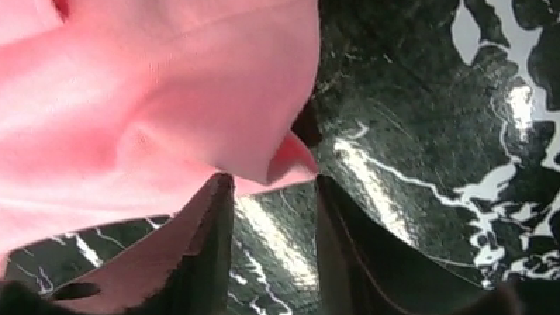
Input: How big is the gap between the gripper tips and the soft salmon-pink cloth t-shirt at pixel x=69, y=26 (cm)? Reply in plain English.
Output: Distance from the claw tips to the soft salmon-pink cloth t-shirt at pixel x=69, y=26 is estimated at 6.5 centimeters.
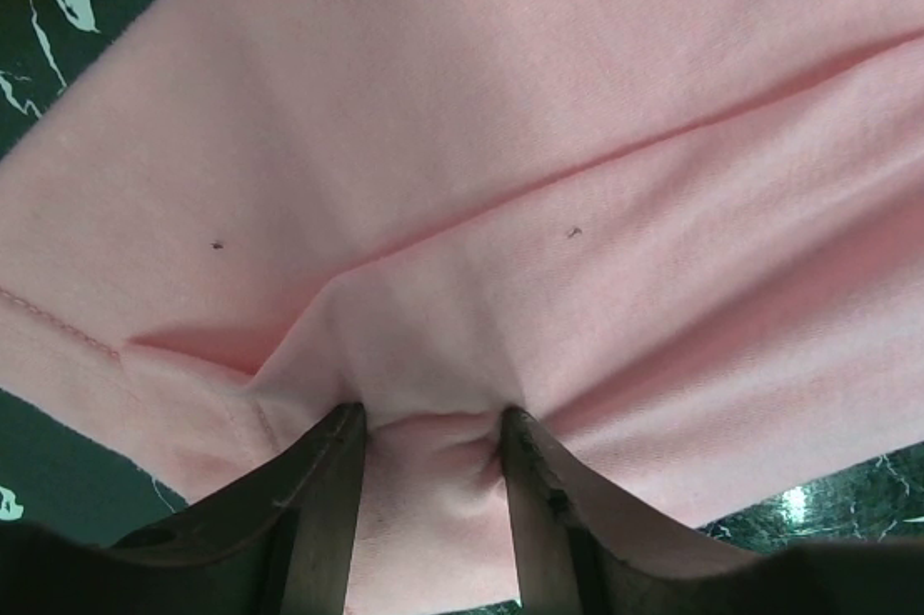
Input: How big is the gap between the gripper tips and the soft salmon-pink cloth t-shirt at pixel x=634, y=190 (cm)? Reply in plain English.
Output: Distance from the claw tips to the soft salmon-pink cloth t-shirt at pixel x=634, y=190 is estimated at 6.8 centimeters.
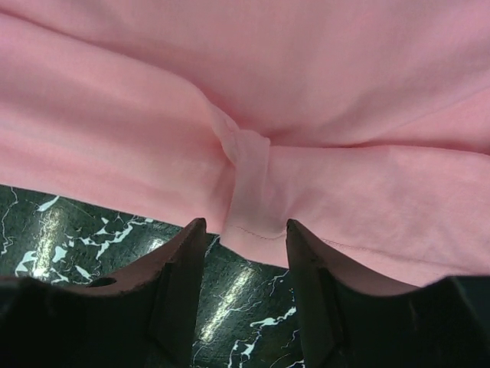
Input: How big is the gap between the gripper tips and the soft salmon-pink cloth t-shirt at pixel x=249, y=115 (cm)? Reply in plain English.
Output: Distance from the claw tips to the soft salmon-pink cloth t-shirt at pixel x=249, y=115 is estimated at 5.6 centimeters.
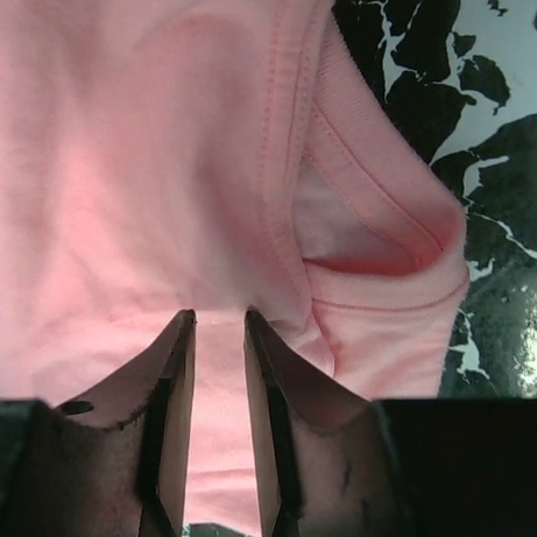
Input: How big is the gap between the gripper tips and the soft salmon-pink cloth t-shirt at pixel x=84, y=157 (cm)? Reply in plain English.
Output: Distance from the claw tips to the soft salmon-pink cloth t-shirt at pixel x=84, y=157 is estimated at 6.5 centimeters.
